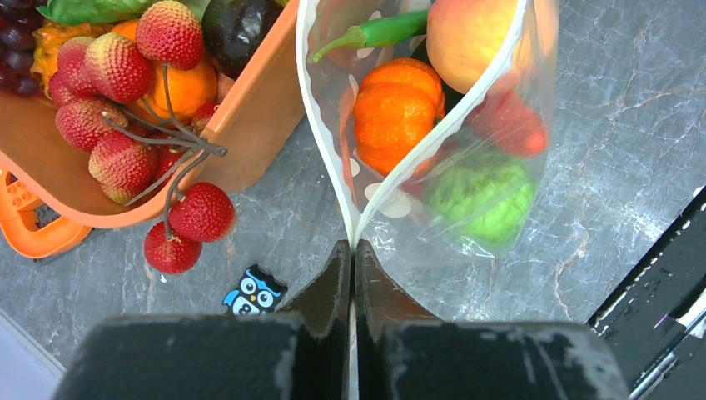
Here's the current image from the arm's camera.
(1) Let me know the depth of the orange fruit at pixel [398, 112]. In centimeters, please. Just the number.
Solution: 22.9
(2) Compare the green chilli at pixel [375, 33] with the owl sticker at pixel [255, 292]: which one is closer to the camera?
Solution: green chilli
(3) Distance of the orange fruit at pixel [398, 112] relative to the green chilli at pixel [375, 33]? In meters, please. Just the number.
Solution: 0.049
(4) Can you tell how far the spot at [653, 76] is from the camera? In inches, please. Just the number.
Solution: 12.6
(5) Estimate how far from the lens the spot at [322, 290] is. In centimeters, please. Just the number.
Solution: 9.0
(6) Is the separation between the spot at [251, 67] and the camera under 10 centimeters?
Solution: no
